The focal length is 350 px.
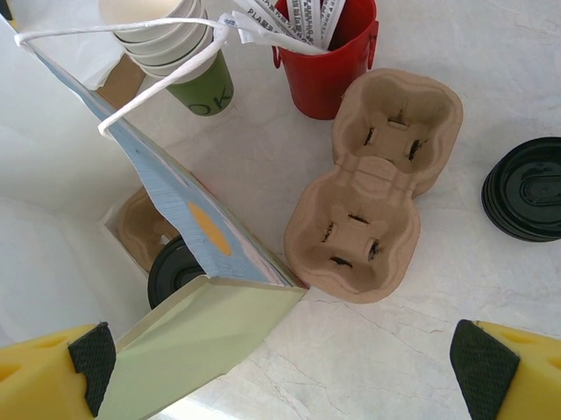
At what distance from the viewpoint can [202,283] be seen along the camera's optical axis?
11.8cm

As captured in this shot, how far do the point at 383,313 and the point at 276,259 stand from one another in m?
0.123

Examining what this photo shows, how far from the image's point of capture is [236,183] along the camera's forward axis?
1.377ft

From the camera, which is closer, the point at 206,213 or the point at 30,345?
the point at 30,345

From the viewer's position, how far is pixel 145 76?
48.8cm

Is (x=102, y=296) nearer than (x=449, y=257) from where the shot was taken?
Yes

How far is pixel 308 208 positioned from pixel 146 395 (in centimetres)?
18.6

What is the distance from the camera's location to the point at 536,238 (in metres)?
0.313

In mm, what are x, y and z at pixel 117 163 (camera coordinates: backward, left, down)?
(-338, 156, -47)

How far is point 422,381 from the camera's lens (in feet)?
1.079

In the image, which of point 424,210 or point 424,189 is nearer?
point 424,189

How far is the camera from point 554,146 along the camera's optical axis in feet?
0.998

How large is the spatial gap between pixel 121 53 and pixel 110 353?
437 millimetres

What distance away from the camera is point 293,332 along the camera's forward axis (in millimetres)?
363

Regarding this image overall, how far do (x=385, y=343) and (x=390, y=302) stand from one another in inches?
1.61

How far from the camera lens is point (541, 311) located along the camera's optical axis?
32.4 centimetres

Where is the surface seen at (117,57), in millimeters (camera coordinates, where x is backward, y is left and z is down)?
(-428, 200, -193)
